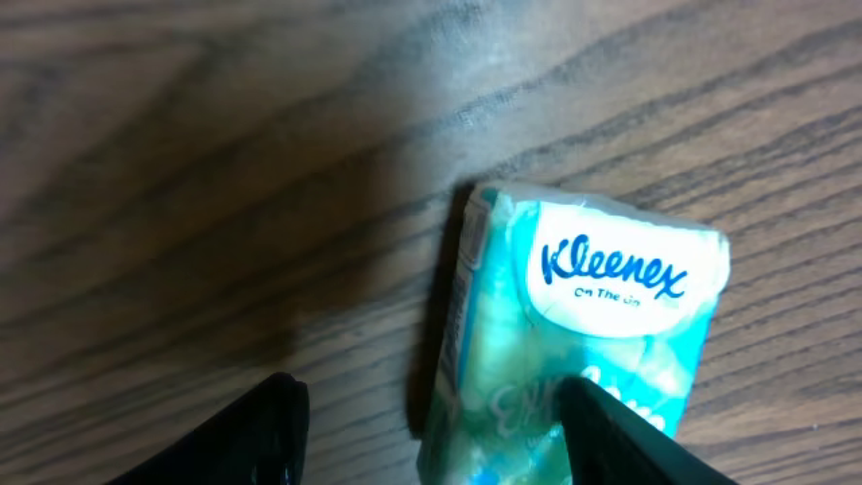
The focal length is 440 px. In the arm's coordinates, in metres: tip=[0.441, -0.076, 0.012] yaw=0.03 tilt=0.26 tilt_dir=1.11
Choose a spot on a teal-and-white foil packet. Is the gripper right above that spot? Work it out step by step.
Teal-and-white foil packet: at (590, 276)
Going straight down, the gripper lands at: (425, 387)
Error right in the image ≈ 0.031 m
Error up in the image ≈ 0.029 m
Image right, in the arm's axes = (cos(yaw), sin(yaw)) = (cos(0.03), sin(0.03)) = (1.000, 0.030)
Image up, in the arm's axes = (-sin(yaw), cos(yaw)) = (-0.030, 1.000)
Move = error right · image right + error up · image up = 0.031 · (1.000, 0.030) + 0.029 · (-0.030, 1.000) = (0.030, 0.030) m
Target = tip + move = (0.441, -0.076) + (0.030, 0.030) = (0.471, -0.046) m
Length of the move = √(0.030² + 0.030²) = 0.042 m
Lined up (within 0.02 m)? 0.042 ≥ 0.02, so no
